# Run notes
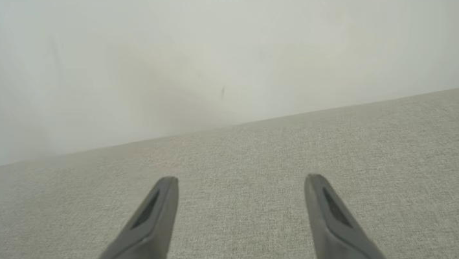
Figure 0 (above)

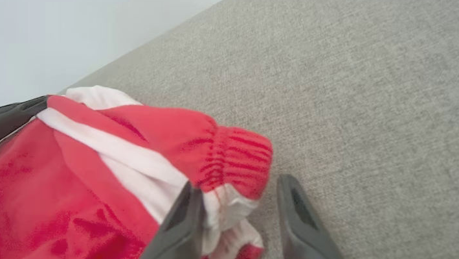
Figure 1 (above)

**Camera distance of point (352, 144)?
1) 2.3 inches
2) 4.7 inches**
2

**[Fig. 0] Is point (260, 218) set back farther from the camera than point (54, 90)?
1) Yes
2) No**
2

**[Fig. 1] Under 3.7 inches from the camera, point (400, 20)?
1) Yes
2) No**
2

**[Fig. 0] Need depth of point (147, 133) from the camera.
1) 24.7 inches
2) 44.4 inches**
1

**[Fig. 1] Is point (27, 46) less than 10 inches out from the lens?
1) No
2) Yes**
1

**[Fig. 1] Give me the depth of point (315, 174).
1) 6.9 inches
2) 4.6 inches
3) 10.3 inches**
2

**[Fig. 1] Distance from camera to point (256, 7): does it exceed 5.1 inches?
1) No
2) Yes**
2

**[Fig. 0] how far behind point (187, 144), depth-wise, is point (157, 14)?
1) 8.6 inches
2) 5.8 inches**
2

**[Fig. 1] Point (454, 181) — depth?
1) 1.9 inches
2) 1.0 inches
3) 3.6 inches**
3

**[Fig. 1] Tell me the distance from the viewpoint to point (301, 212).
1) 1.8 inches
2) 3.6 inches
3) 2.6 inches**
2

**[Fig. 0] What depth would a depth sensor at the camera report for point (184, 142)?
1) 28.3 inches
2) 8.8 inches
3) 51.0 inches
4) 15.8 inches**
4

